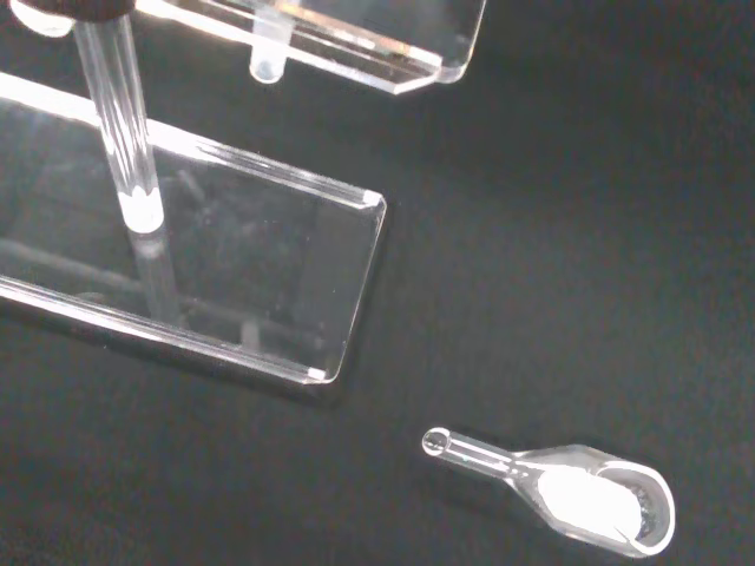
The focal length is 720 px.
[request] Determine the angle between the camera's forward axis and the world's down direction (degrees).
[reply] 26°.
